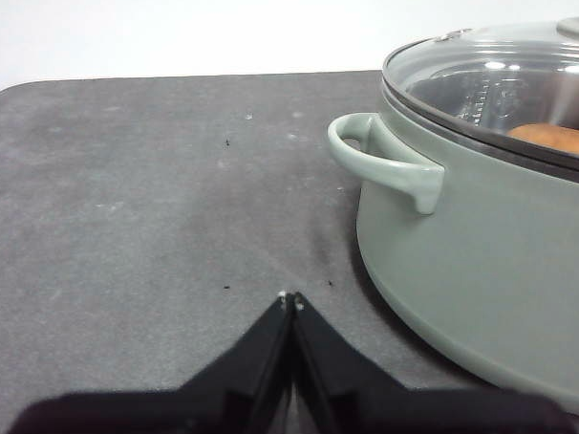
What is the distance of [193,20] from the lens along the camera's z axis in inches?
27.98

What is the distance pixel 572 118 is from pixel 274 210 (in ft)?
0.78

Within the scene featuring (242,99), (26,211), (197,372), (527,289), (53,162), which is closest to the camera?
(527,289)

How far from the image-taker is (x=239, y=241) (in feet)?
1.14

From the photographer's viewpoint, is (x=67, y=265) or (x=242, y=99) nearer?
(x=67, y=265)

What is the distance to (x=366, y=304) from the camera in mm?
289

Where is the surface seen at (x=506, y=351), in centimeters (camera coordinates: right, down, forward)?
(10.0, 6.2, 20.1)

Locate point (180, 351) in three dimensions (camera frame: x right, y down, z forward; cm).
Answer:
(-6.5, 8.0, 25.8)

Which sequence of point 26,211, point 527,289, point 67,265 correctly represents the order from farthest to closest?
point 26,211 > point 67,265 > point 527,289

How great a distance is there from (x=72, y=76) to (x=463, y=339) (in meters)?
0.76

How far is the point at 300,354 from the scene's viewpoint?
10.1 centimetres

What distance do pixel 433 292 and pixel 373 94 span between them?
1.589ft

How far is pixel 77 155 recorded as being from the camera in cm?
48.6

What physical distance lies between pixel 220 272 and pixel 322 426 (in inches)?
9.55

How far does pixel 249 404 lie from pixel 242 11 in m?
0.74

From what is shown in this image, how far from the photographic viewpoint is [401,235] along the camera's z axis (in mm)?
229

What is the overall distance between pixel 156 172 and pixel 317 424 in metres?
0.40

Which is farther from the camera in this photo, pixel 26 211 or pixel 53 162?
pixel 53 162

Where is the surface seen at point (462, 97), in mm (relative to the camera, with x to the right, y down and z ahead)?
(124, -85, 311)

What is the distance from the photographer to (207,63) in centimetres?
74.8

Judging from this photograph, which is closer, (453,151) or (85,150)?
(453,151)

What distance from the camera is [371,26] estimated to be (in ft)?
2.41

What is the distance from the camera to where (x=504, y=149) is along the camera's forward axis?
17.0 cm
